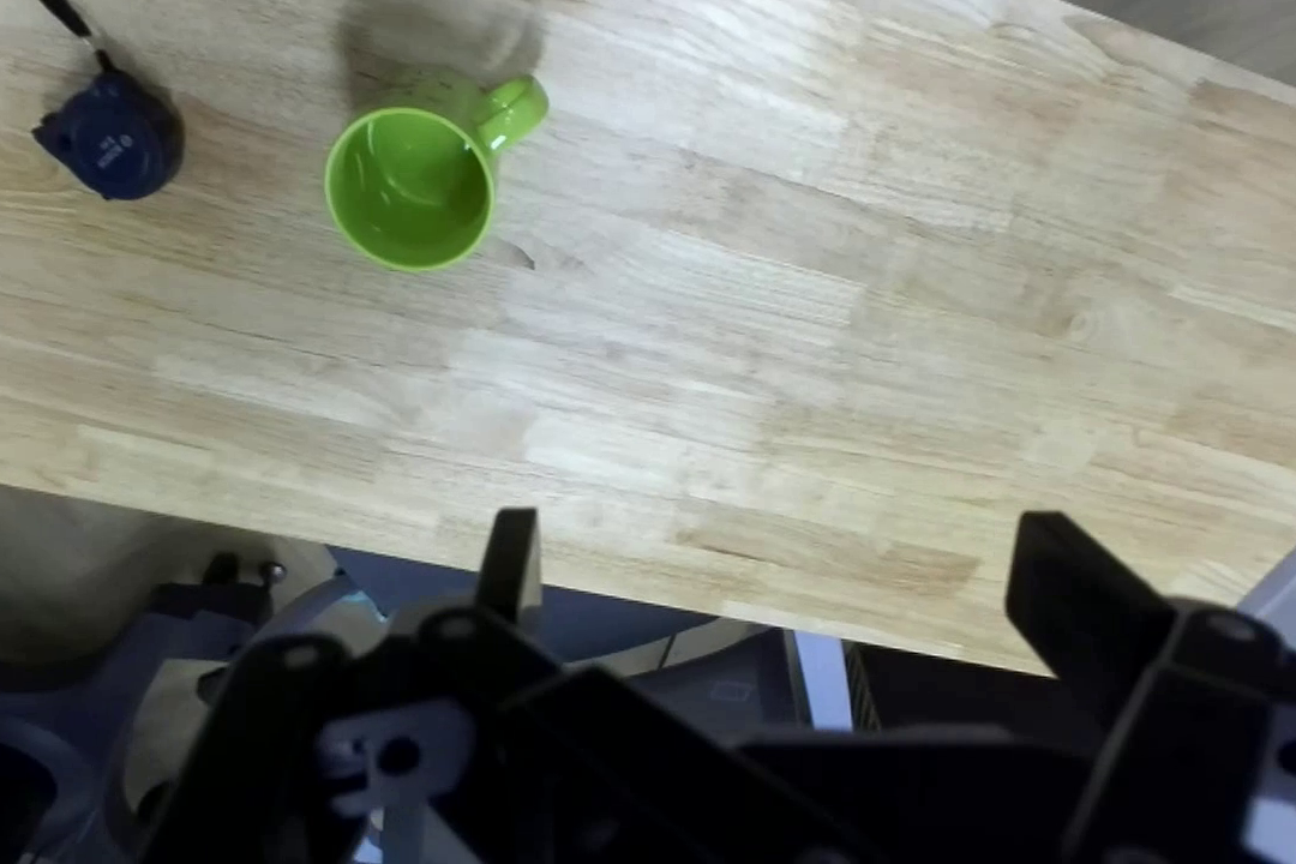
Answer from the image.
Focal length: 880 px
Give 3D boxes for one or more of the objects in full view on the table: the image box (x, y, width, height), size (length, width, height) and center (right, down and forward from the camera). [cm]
1. green mug: [325, 68, 223, 203], [11.6, 8.7, 9.5], [-11.8, -15.8, 47.9] cm

